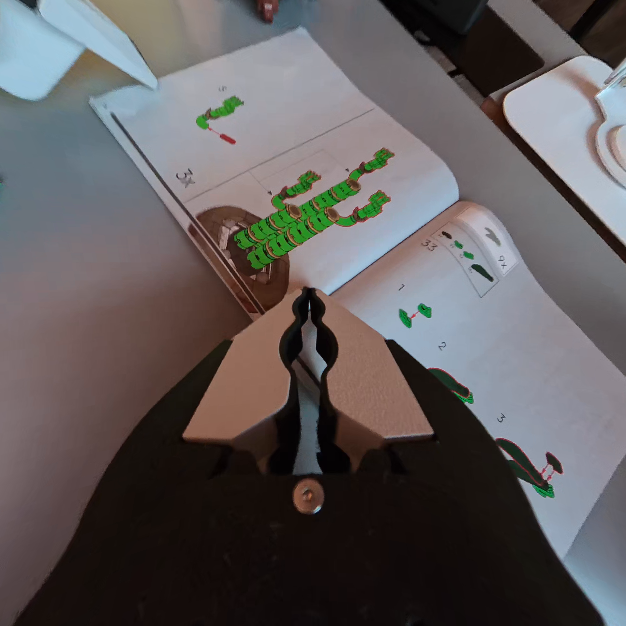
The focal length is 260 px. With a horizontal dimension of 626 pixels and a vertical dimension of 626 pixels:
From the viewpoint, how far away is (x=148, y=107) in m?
0.178

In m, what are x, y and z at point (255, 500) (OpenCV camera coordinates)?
(-0.011, 0.035, 0.050)

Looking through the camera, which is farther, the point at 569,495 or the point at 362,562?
the point at 569,495

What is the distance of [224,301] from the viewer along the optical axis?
15.2cm

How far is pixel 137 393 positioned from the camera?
133 mm

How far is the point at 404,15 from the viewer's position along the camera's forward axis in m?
0.252

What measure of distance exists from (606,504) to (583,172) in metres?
0.248

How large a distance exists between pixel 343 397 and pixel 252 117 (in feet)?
0.677

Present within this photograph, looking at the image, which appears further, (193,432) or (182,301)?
(182,301)

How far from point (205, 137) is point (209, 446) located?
0.196 meters

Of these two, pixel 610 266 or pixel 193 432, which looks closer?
pixel 193 432

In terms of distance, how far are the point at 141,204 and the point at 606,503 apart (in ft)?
1.085

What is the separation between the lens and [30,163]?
6.11 inches

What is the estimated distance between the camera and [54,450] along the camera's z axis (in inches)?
4.80

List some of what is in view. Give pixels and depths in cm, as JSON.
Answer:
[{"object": "white tray", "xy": [548, 111], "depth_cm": 23.6}]

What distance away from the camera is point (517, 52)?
259 mm

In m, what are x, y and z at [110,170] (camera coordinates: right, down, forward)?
(-0.125, -0.088, 0.162)

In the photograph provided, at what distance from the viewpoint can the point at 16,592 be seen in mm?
108
